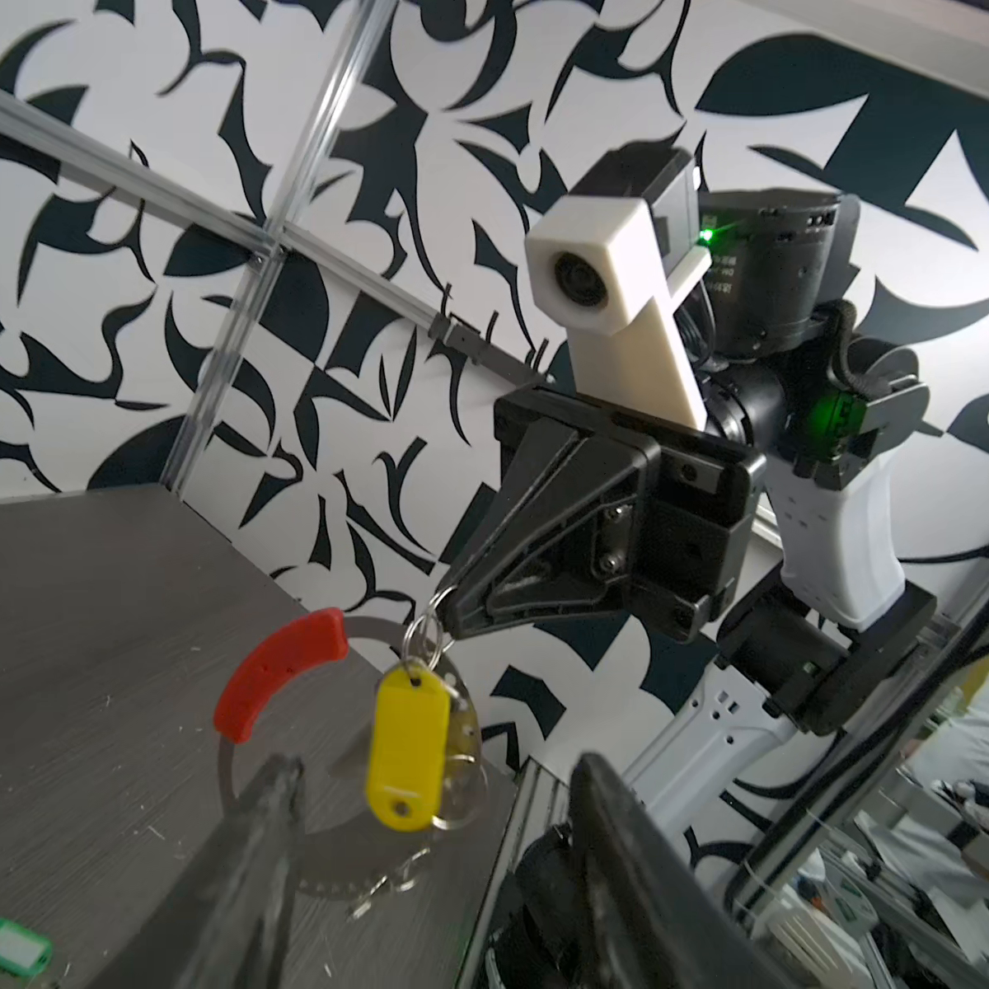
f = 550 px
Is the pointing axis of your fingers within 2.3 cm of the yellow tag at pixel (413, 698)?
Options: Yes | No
No

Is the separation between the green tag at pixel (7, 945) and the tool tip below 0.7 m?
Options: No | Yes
Yes

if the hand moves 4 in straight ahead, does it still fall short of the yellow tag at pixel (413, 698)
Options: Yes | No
No

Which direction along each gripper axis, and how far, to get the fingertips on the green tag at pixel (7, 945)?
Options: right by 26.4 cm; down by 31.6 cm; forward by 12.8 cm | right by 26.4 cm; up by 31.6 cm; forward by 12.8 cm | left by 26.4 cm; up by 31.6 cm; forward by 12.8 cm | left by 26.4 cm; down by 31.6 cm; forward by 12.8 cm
left by 26.4 cm; down by 31.6 cm; forward by 12.8 cm

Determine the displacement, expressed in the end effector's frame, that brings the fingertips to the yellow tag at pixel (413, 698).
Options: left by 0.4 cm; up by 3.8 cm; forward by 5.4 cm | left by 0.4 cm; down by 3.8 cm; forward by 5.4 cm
left by 0.4 cm; down by 3.8 cm; forward by 5.4 cm

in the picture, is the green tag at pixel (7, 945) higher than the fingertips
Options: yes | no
no

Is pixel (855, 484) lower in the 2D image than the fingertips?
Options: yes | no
no

